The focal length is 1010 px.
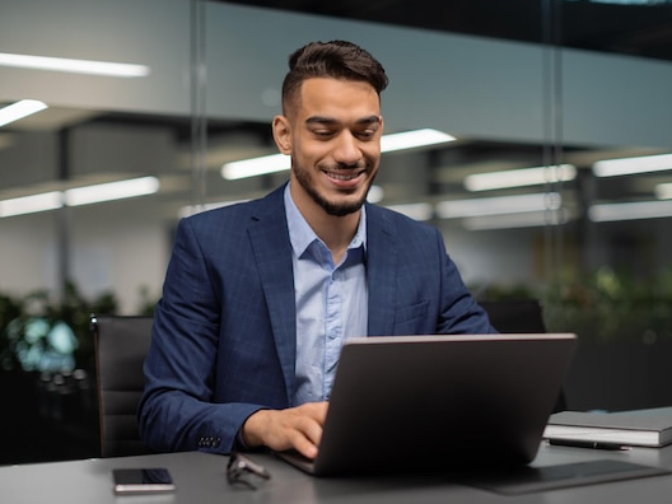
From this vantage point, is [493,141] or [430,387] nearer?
[430,387]

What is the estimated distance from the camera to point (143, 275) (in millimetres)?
4526

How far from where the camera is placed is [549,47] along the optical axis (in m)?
5.60

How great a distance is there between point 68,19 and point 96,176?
0.68m

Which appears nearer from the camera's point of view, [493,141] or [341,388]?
[341,388]

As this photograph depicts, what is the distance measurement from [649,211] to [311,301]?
393 cm

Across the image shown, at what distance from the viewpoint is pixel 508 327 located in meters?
2.80

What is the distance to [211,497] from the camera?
4.61 feet

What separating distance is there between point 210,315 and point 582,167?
389 centimetres

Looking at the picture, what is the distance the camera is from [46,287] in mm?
4314

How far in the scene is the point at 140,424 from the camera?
2016mm

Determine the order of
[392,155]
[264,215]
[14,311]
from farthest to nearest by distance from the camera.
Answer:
[392,155] → [14,311] → [264,215]

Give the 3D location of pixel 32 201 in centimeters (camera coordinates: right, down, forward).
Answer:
(-130, -22, 432)

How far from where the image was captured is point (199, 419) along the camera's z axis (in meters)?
1.83

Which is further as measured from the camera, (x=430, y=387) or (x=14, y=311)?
(x=14, y=311)

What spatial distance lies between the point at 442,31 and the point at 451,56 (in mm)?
141

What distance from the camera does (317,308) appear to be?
2.30m

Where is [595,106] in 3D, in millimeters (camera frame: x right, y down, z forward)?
(1459, -821, 5661)

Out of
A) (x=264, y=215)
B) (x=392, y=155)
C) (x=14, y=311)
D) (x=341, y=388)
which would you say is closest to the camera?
(x=341, y=388)

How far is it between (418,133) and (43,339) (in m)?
2.14

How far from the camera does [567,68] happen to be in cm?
564

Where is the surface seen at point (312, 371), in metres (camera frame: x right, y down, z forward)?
(-0.05, 0.26, 2.24)

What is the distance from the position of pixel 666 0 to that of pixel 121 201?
10.9ft
